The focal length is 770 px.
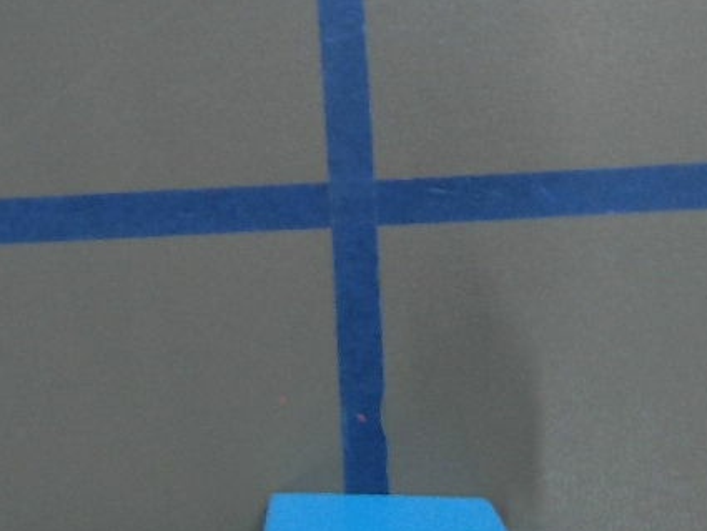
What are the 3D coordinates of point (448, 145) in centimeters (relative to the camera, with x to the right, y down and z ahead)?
(2.1, -2.6, 17.0)

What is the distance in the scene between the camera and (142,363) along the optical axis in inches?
6.70

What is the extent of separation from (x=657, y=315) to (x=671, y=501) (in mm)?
42

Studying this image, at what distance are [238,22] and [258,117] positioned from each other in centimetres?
2.1

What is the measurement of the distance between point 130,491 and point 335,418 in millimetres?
49

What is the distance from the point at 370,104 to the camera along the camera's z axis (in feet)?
0.551

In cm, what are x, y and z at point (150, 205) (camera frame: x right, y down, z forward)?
(-4.5, -1.3, 16.7)

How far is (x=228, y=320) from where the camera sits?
17.0cm

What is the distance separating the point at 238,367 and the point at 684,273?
101mm

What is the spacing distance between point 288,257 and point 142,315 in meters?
0.035

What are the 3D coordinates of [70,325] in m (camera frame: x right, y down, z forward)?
(-0.063, 0.013, 0.169)

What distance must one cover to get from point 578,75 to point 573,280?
0.148 feet

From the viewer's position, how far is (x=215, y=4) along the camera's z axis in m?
0.164

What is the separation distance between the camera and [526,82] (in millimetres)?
169

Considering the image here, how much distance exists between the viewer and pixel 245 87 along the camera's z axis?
0.166m

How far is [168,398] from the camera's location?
0.171 meters

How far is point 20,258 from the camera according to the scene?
6.57 inches

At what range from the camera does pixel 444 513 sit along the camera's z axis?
0.165 metres
